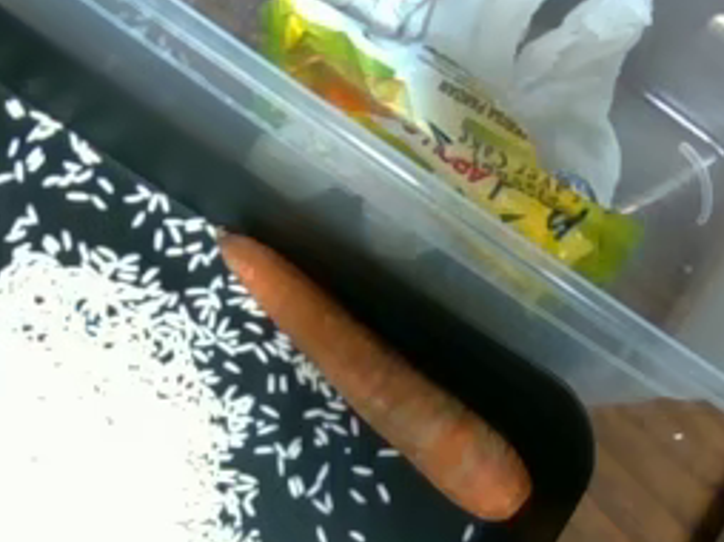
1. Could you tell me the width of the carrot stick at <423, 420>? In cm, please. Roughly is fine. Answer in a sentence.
Side to side, the width of the carrot stick at <423, 420> is about 2 centimeters.
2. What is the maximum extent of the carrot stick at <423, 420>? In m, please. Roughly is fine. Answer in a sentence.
Taking its longest dimension, the carrot stick at <423, 420> measures about 0.13 meters.
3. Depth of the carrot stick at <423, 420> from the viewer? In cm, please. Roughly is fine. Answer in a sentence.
Relative to the camera, the carrot stick at <423, 420> sits at a depth of 29 centimeters.
